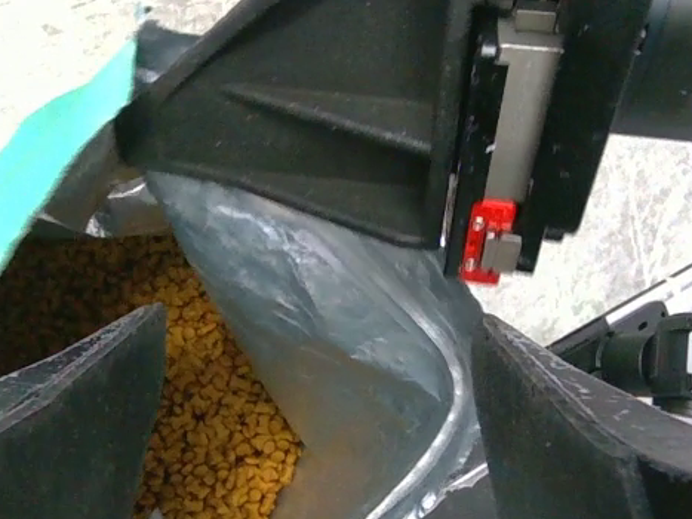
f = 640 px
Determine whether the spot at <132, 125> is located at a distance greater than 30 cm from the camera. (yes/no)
No

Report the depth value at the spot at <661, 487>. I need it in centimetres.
Approximately 6.1 cm

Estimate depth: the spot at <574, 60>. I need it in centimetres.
Approximately 9.3 cm

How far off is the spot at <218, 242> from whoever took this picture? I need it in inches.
Approximately 6.6 in

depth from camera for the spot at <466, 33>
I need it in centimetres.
Approximately 10.2 cm

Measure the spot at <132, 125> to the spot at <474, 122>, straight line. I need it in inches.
Approximately 3.1 in

